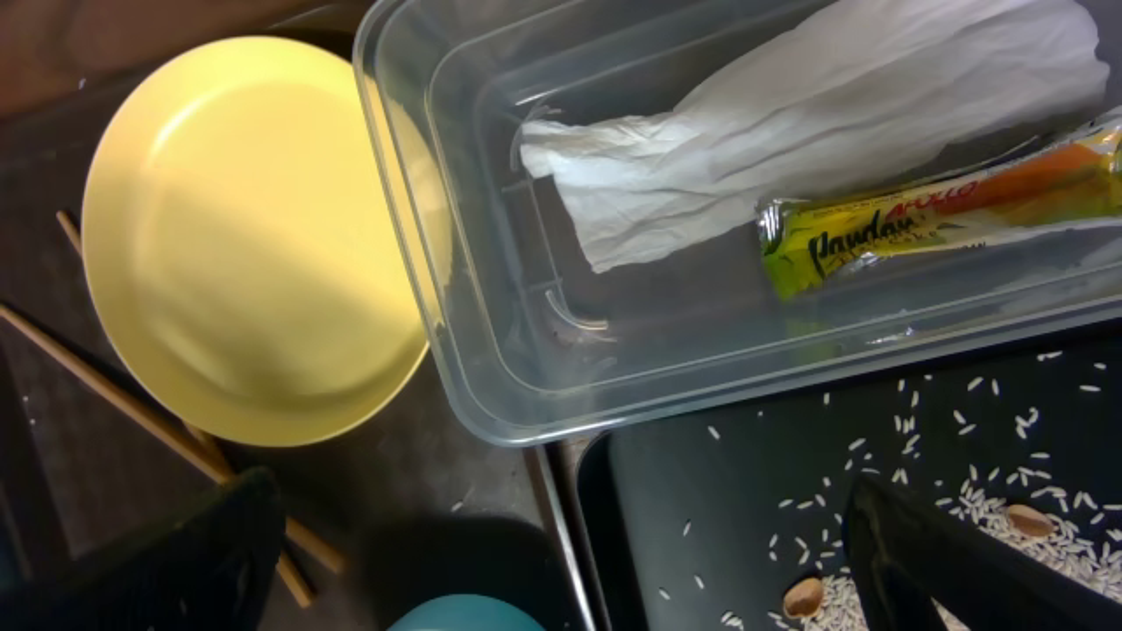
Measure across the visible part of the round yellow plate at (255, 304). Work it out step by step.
True size ≈ 18.5 cm
Opposite edges: (185, 53), (294, 444)
Apparent size = √((294 − 185)² + (444 − 53)²) = 406 px
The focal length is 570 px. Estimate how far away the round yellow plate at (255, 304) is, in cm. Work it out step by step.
Depth = focal length × true size / apparent size = 570 × 18.5 / 406 = 26.0 cm
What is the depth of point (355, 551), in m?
0.287
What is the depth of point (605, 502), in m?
0.264
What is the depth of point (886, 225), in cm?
20.9
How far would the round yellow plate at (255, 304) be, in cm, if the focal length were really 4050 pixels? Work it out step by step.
Depth = focal length × true size / apparent size = 4050 × 18.5 / 406 = 184.5 cm
